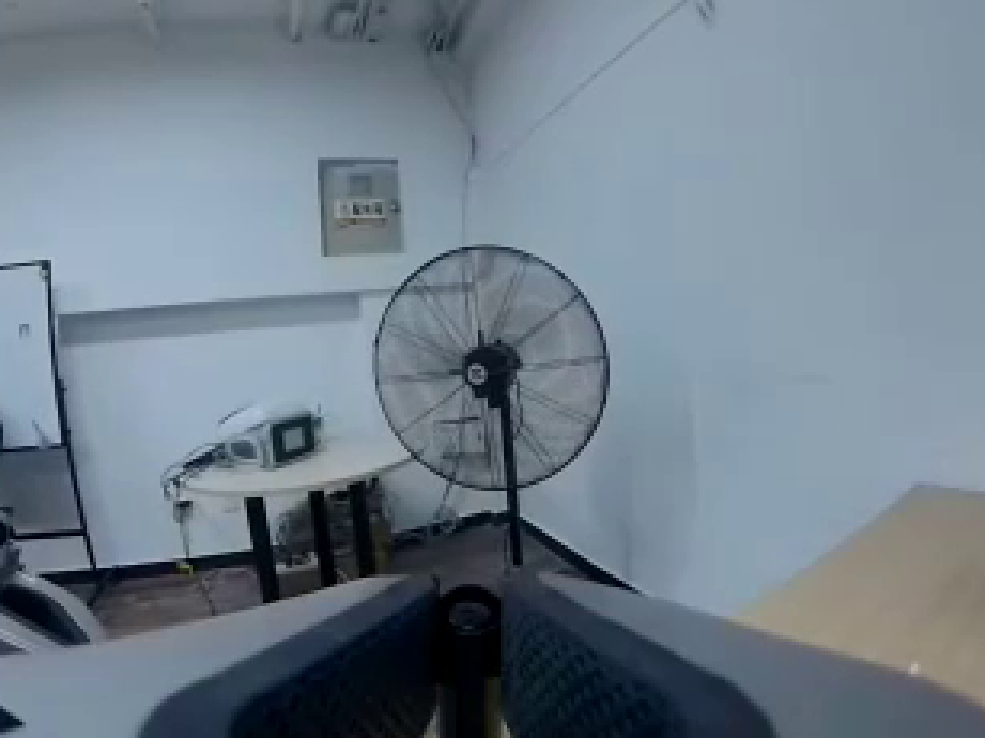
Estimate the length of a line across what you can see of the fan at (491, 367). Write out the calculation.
Physical size: about 78.3 cm
Endpoints: (407, 278), (572, 453)
Size in the image = sqrt((572 - 407)^2 + (453 - 278)^2) = 241 px
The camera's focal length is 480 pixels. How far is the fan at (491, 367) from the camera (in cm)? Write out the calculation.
Distance from the camera = focal length * physical size / size in the image = 480 * 78.3 / 241 = 156.0 cm
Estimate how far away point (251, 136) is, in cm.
252.6
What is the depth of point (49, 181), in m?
2.122
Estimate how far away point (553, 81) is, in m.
2.057
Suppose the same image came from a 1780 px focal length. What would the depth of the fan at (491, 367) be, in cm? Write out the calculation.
Distance from the camera = focal length * physical size / size in the image = 1780 * 78.3 / 241 = 578.3 cm
